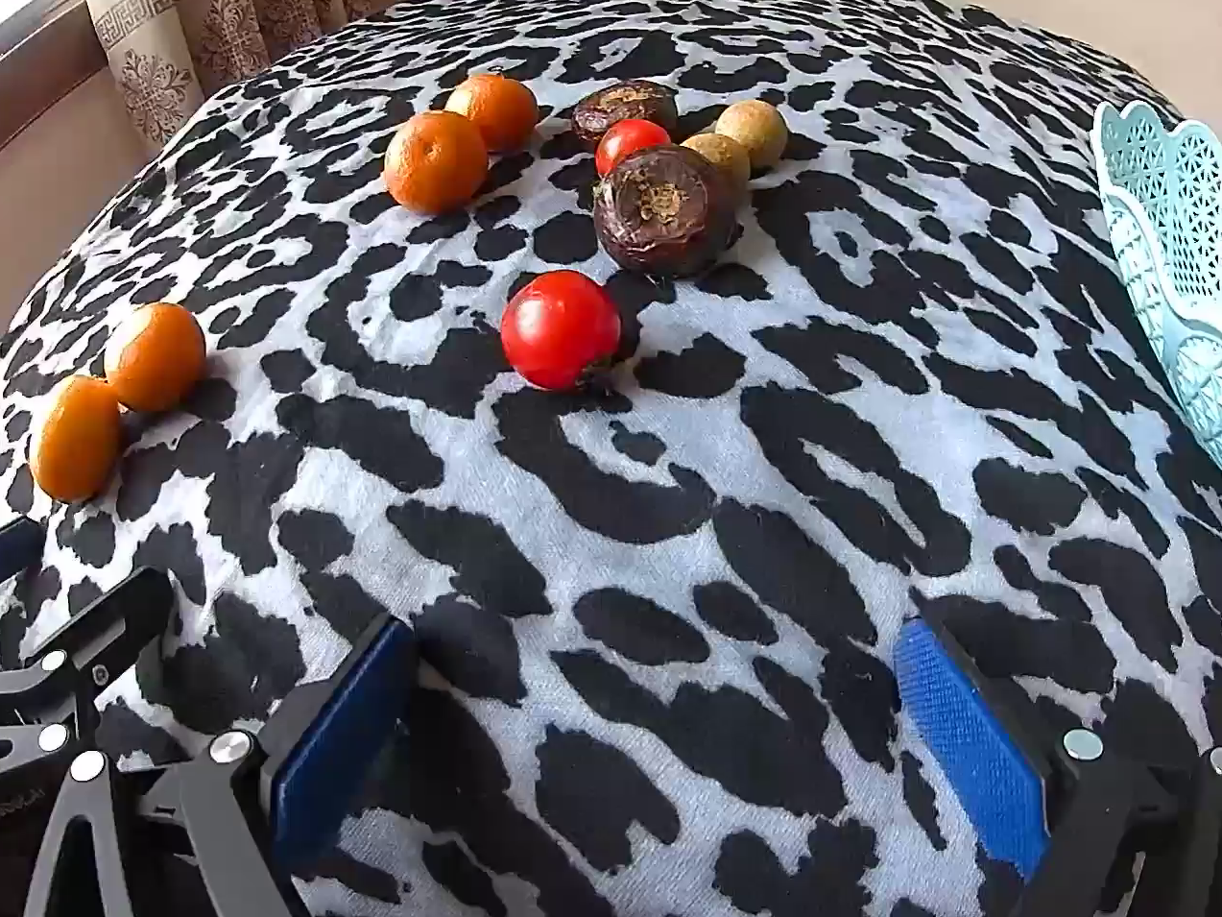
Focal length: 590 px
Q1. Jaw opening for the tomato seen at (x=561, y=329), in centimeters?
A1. About 2.9 centimeters

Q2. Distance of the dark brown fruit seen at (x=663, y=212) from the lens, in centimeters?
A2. About 15.5 centimeters

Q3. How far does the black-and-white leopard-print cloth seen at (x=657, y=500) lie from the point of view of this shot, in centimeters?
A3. About 12.6 centimeters

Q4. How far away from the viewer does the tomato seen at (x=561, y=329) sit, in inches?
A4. About 5.2 inches

